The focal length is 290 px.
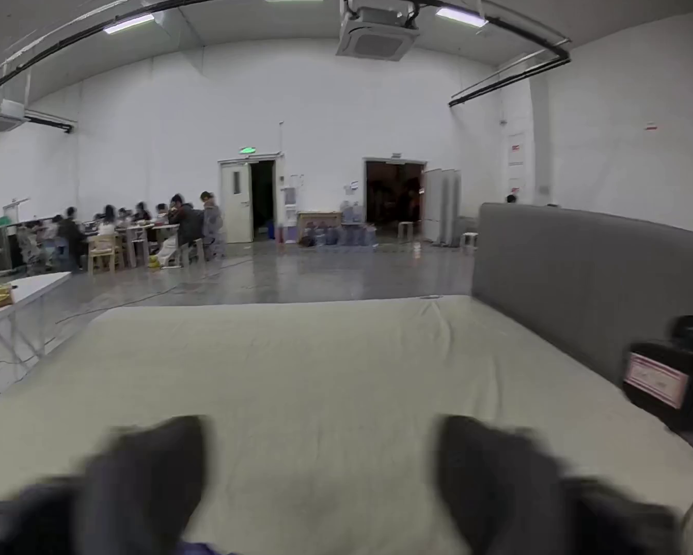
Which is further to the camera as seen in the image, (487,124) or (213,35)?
(487,124)

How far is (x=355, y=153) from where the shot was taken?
22.445ft

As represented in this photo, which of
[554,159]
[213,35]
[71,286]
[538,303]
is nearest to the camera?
[538,303]

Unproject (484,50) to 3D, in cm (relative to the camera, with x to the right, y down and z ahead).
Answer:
(385.6, -604.4, 584.0)

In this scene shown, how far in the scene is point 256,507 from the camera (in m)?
0.39

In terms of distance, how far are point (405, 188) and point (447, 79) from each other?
3.43m

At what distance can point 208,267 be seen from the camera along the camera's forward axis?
449.0 cm

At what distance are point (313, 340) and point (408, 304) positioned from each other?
59.9cm

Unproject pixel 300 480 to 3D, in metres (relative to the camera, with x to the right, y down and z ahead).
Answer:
(-0.077, 0.378, 0.459)

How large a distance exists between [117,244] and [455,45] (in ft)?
29.95

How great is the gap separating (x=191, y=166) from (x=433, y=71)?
6.80 metres

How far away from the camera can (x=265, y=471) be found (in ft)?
1.55

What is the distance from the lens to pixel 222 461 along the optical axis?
48.0cm

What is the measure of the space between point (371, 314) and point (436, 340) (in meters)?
0.34

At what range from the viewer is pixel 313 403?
694mm

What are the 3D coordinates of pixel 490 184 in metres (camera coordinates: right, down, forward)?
(4.132, -2.647, 7.561)

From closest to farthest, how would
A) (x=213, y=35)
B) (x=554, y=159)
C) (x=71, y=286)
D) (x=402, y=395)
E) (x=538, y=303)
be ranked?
(x=402, y=395), (x=538, y=303), (x=71, y=286), (x=213, y=35), (x=554, y=159)

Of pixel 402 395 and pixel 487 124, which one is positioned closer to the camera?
pixel 402 395

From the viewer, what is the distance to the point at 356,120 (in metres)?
6.63

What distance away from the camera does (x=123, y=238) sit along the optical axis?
176.43 inches

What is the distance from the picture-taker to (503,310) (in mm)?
1280

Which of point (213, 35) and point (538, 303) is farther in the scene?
point (213, 35)

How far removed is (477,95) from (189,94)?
6940 millimetres
